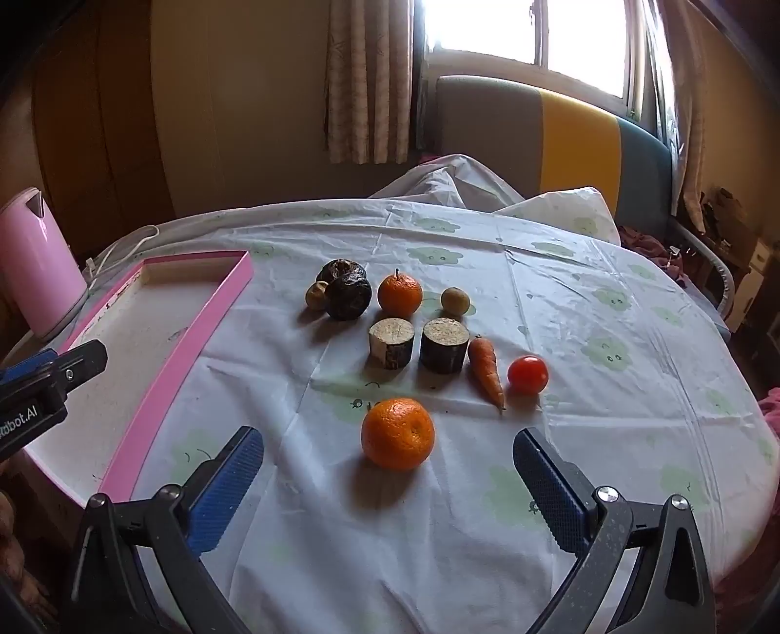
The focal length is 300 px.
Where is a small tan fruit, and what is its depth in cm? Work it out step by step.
Location: (456, 302)
Edges: (444, 290), (465, 312)
Size in the image = √((465 − 444)² + (312 − 290)²) = 30 px
Physical size ≈ 2.7 cm
Distance = focal length × physical size / size in the image = 300 × 2.7 / 30 = 27.0 cm
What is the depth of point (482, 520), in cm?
13.7
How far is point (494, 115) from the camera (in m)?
0.768
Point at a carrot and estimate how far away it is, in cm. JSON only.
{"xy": [480, 348], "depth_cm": 21.1}
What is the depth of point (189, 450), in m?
0.159
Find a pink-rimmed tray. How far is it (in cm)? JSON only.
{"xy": [161, 313], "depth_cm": 26.2}
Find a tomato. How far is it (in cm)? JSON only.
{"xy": [526, 375], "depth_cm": 19.3}
